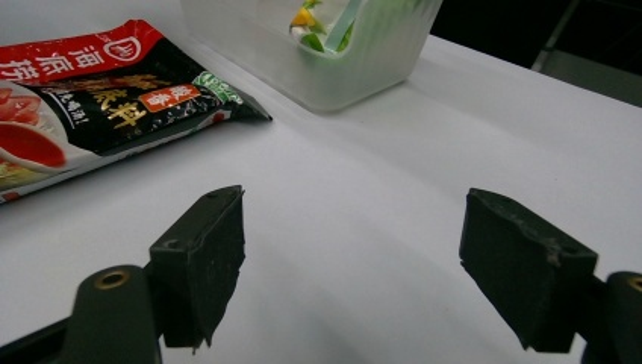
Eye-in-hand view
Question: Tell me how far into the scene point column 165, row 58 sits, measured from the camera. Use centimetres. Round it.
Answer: 24cm.

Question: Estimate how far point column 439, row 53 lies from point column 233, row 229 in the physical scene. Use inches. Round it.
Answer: 15in.

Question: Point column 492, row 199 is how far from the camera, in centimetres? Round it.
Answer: 9cm.

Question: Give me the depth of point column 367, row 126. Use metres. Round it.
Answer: 0.25m.

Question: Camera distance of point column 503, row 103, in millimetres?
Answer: 305mm.

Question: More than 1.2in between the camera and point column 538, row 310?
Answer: Yep.

